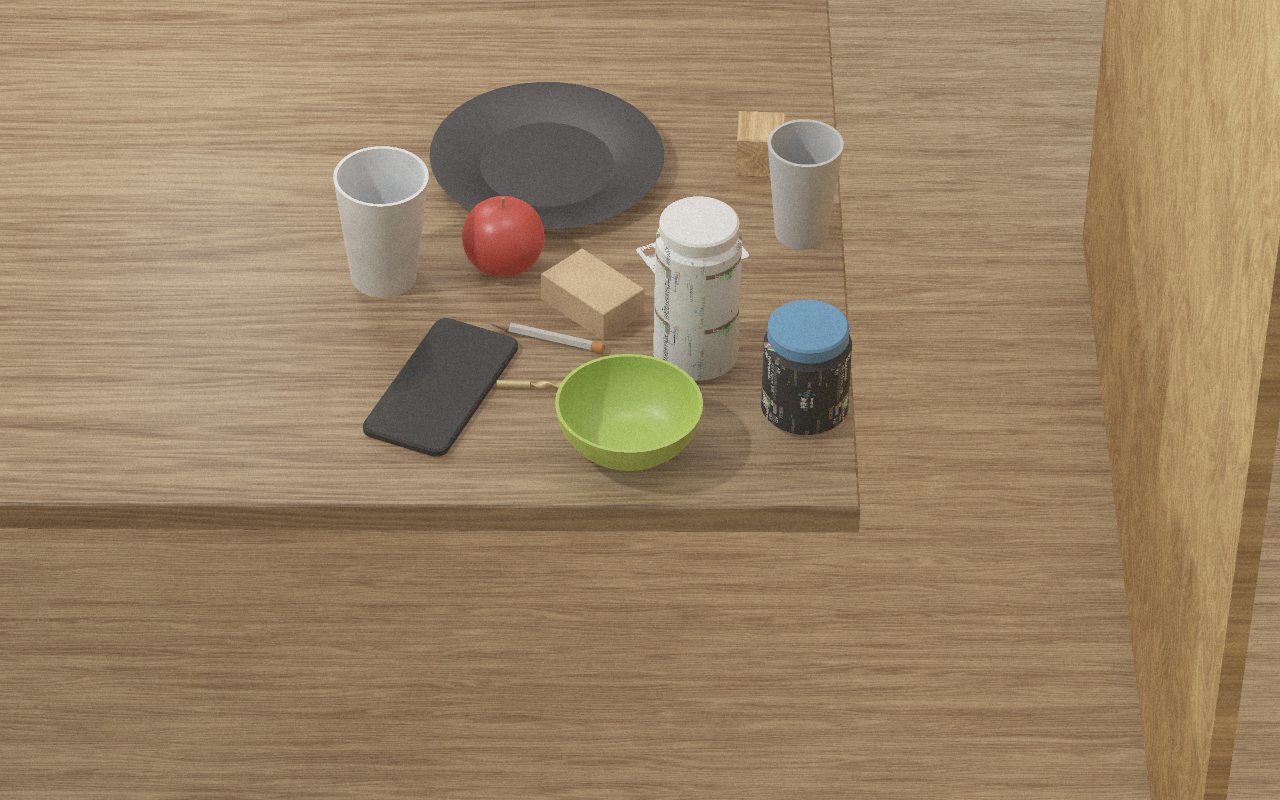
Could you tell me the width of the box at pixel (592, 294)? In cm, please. 6 cm
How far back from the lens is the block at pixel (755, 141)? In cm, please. 423 cm
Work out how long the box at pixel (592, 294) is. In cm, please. 8 cm
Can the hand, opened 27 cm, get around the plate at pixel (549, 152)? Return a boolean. True
